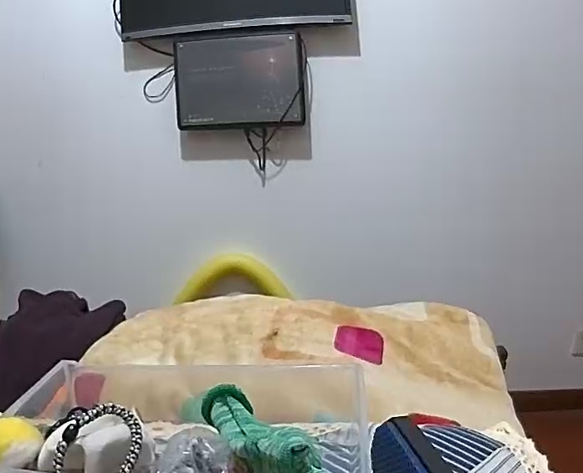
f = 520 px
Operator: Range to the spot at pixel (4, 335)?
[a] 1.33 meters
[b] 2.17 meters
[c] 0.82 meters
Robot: [c]
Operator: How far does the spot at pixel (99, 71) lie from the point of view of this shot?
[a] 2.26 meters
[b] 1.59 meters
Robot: [b]
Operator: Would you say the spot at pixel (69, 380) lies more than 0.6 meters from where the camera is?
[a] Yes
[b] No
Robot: [b]
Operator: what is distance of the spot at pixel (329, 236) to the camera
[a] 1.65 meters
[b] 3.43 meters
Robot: [a]
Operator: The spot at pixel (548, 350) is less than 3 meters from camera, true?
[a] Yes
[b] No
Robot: [a]
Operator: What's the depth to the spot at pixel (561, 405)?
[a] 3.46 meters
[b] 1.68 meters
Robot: [b]
